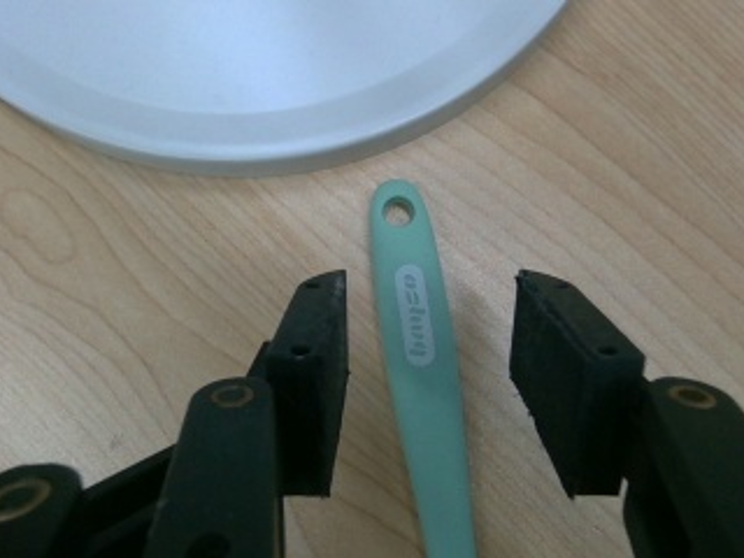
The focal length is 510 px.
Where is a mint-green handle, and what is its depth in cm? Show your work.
Location: (410, 287)
Opposite edges: (389, 375), (456, 365)
Size in pixels = √((456 − 389)² + (375 − 365)²) = 68 px
Actual size ≈ 1.6 cm
Distance = focal length × actual size / size in pixels = 510 × 1.6 / 68 = 12.0 cm
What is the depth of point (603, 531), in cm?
12.7
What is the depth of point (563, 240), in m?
0.133
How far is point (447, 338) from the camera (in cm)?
12.3
